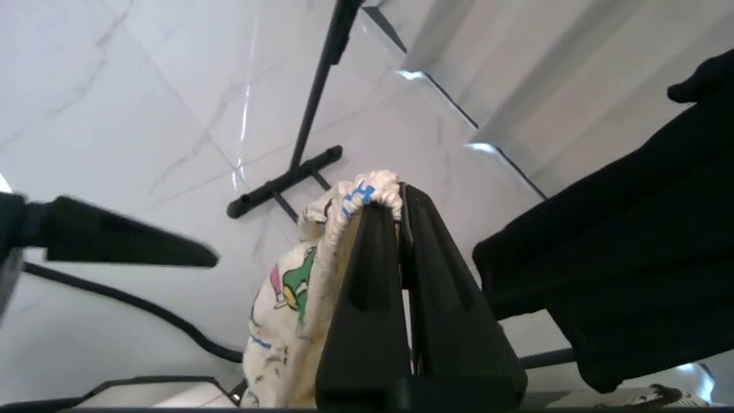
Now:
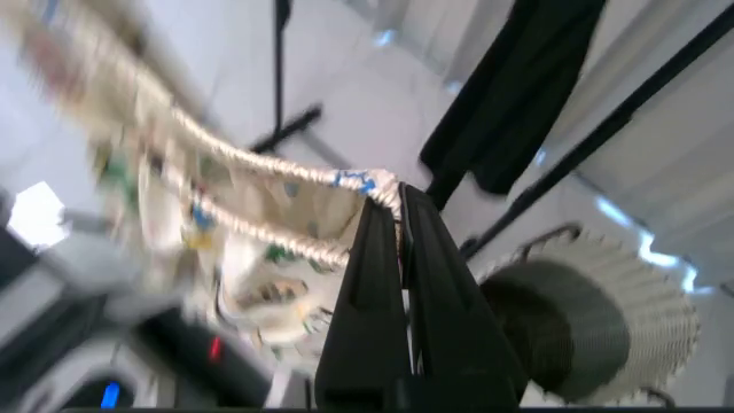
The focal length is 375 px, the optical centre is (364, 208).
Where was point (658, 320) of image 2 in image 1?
out of view
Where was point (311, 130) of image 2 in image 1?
[322, 175]
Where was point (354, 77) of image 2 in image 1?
[378, 119]
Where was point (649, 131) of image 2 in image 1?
hidden
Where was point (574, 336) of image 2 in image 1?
out of view
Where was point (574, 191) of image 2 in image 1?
hidden
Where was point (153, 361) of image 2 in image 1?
out of view
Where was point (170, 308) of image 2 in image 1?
out of view
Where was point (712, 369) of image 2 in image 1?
out of view
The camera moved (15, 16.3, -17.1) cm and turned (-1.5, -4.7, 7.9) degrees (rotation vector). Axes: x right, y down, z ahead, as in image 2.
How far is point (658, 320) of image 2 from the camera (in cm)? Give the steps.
Match in image 1: out of view, so can't triangulate
Estimated depth ≈ 79.2 cm
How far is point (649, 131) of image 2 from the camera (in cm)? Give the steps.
Match in image 1: hidden, so can't triangulate
Estimated depth ≈ 120.4 cm
